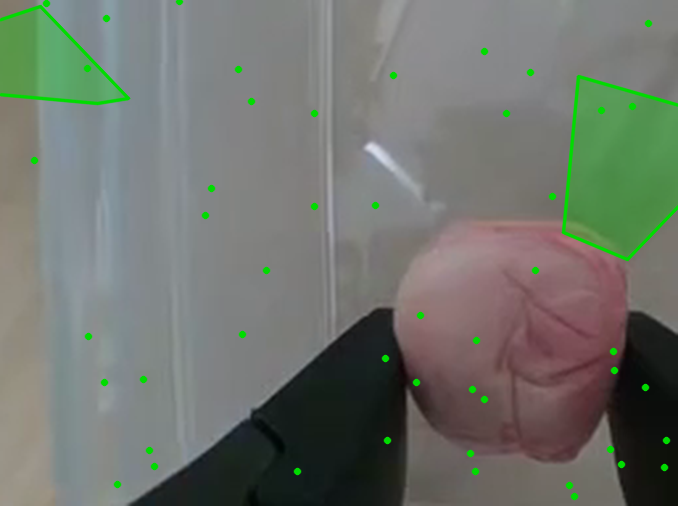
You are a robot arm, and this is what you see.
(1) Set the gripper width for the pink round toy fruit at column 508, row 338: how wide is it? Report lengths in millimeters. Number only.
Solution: 25
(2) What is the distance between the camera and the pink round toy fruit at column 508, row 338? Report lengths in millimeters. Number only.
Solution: 92
